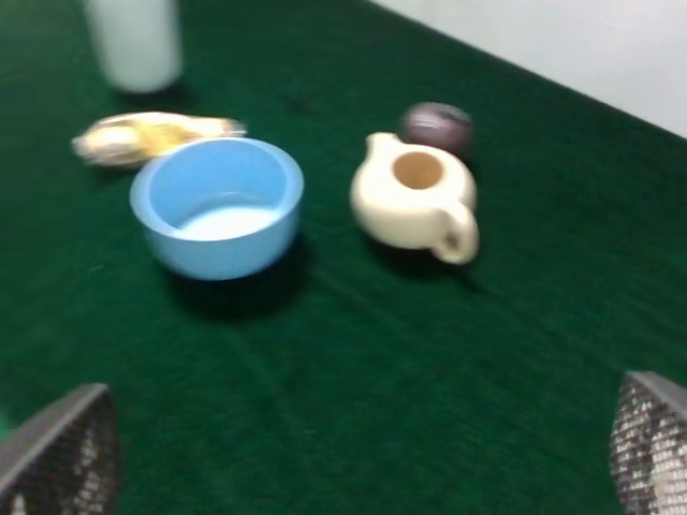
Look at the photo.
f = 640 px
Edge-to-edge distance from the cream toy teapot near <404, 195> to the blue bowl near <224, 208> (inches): 1.6
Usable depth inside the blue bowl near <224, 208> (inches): 2.1
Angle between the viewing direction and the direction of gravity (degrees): 43
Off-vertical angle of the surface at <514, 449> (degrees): 90
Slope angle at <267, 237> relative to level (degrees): 86
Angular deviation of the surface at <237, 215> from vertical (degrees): 87
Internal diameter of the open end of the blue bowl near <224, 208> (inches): 4.3
